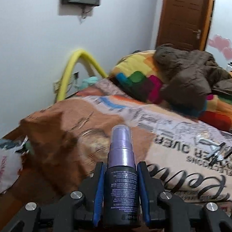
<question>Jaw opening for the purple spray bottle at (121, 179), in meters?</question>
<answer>I'd put it at 0.023 m.</answer>
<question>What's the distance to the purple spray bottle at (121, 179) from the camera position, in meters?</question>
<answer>I'd estimate 0.099 m.</answer>
